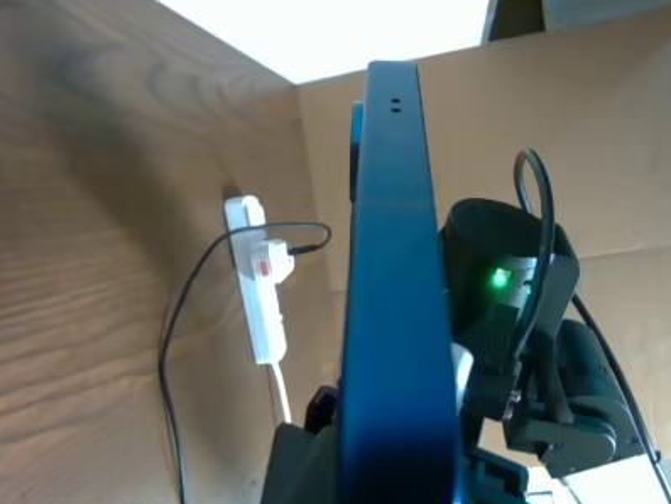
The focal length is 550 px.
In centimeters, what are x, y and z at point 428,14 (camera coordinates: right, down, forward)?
(13.4, -33.8, 77.7)

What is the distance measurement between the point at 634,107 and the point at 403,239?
0.998 meters

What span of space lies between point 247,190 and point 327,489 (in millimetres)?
697

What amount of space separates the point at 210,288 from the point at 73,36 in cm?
26.7

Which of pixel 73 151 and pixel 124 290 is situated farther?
pixel 124 290

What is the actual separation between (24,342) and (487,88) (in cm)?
84.6

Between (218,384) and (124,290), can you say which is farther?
(218,384)

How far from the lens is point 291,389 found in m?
0.780

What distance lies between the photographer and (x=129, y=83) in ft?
1.672

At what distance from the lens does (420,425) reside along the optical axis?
0.210 ft

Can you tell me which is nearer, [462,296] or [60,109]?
[462,296]

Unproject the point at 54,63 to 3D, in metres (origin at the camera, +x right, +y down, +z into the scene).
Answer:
(-0.202, -0.137, 0.417)

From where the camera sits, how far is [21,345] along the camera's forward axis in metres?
0.345

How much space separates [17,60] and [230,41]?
1.363 feet

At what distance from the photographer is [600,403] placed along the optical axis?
28.5cm

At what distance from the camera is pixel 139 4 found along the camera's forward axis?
55.1cm

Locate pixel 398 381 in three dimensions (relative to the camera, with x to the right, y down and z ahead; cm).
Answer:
(0.8, 1.6, 6.8)

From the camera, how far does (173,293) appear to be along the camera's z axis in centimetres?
52.4

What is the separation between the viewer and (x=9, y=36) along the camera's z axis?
37.7 cm

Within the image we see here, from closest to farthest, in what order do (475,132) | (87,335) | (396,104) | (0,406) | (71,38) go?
(396,104), (0,406), (87,335), (71,38), (475,132)

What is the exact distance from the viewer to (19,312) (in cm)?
34.8

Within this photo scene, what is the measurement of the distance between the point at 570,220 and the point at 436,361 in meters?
0.982

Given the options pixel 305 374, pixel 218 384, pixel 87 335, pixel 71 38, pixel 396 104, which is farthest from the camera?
pixel 305 374
